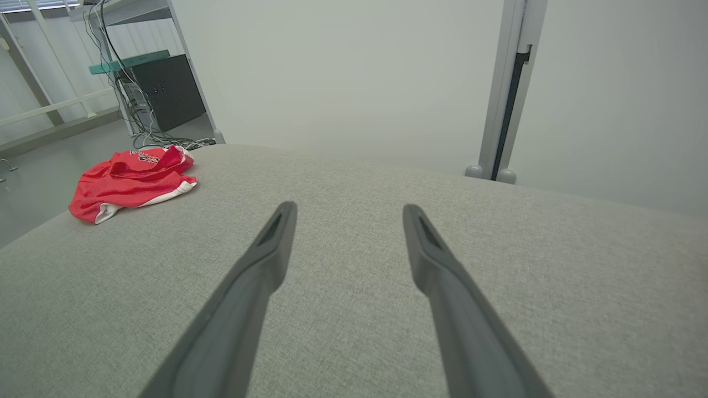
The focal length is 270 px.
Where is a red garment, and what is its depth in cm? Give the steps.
Location: (136, 180)
Edges: (72, 200), (192, 159)
Span in pixels = √((192 - 72)² + (200 - 159)²) = 127 px
True span ≈ 20.0 cm
Depth = focal length × true span / span in pixels = 270 × 20.0 / 127 = 42.5 cm
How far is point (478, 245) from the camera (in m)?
0.258
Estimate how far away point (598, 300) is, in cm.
19.8
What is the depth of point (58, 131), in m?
2.216
